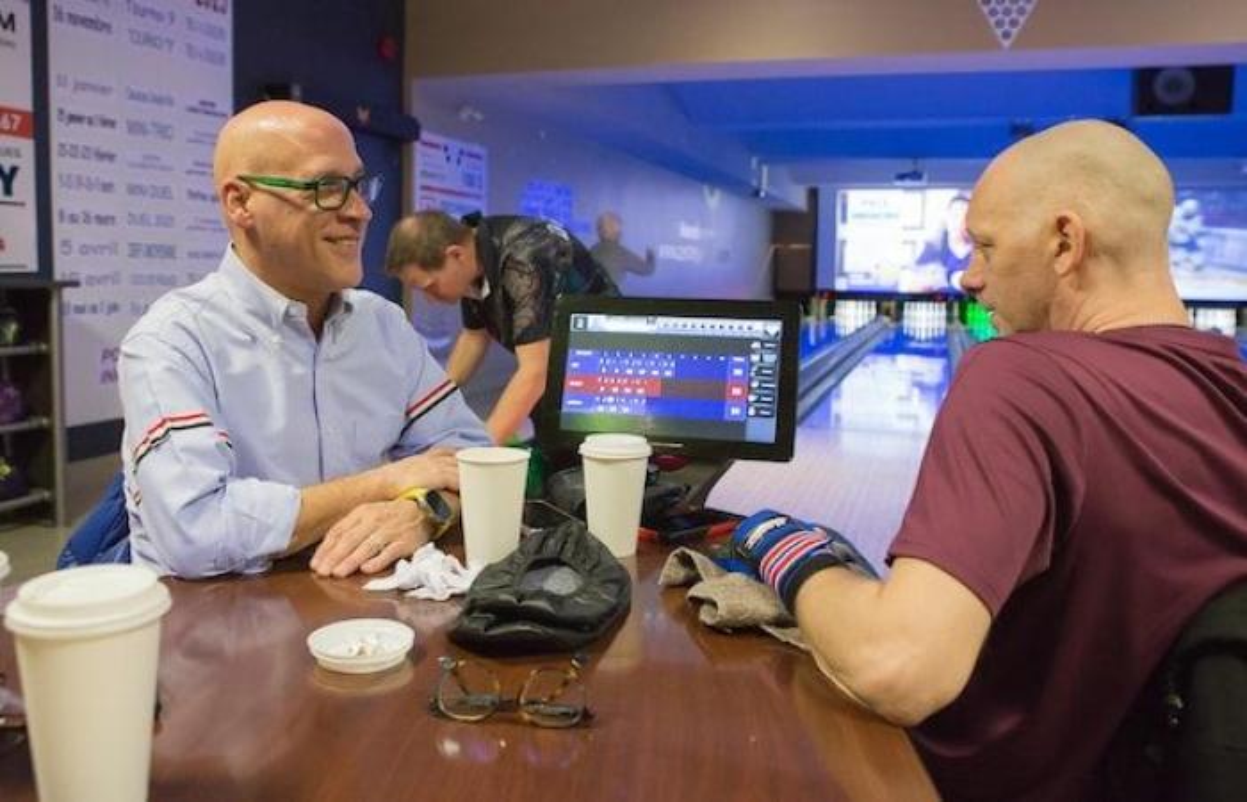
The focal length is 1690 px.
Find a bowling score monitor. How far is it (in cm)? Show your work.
Pixel: (676, 375)
Opposite edges: (551, 368), (795, 382)
Size in the image = sqrt((795 - 551)^2 + (382 - 368)^2) = 244 px
Physical size ≈ 33.7 cm
Distance = focal length * physical size / size in the image = 1690 * 33.7 / 244 = 233.4 cm
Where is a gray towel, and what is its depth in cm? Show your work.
Pixel: (729, 597)
Opposite edges: (667, 562), (807, 647)
Size in the image = sqrt((807 - 667)^2 + (647 - 562)^2) = 164 px
Physical size ≈ 17.3 cm
Distance = focal length * physical size / size in the image = 1690 * 17.3 / 164 = 178.3 cm
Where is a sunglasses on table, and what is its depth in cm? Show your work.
Pixel: (529, 704)
Opposite edges: (435, 690), (586, 697)
Size in the image = sqrt((586 - 435)^2 + (697 - 690)^2) = 151 px
Physical size ≈ 14.0 cm
Distance = focal length * physical size / size in the image = 1690 * 14.0 / 151 = 156.7 cm
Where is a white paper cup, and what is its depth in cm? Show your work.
Pixel: (492, 501)
Opposite edges: (487, 564), (496, 446)
Size in the image = sqrt((496 - 487)^2 + (564 - 446)^2) = 118 px
Physical size ≈ 13.2 cm
Distance = focal length * physical size / size in the image = 1690 * 13.2 / 118 = 189.1 cm
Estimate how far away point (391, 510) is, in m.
2.041
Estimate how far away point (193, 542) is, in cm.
190.7
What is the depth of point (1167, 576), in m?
1.657
